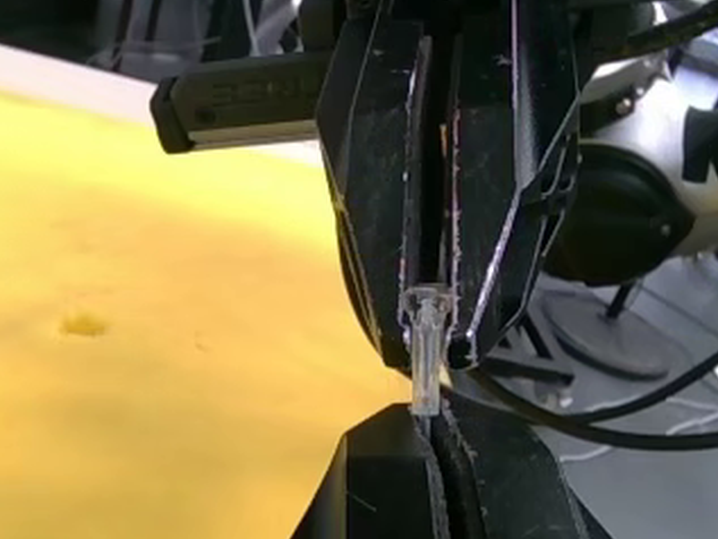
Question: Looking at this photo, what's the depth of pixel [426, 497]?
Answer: The depth is 7.1cm.

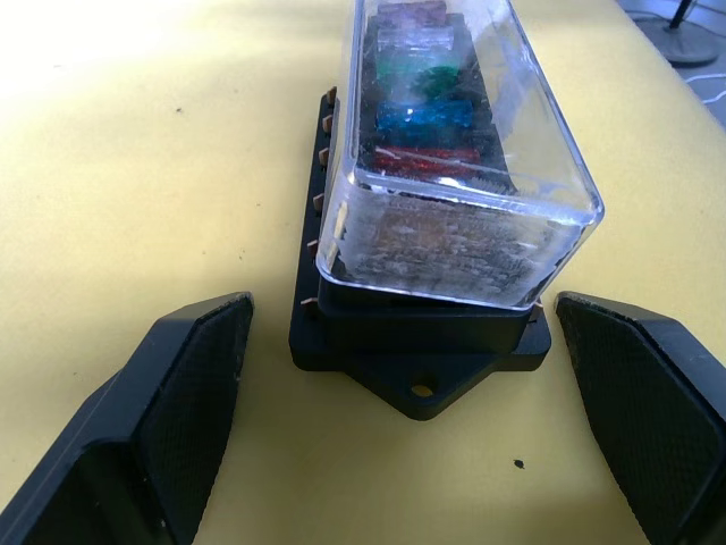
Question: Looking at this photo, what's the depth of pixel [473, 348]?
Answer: The depth is 8.6cm.

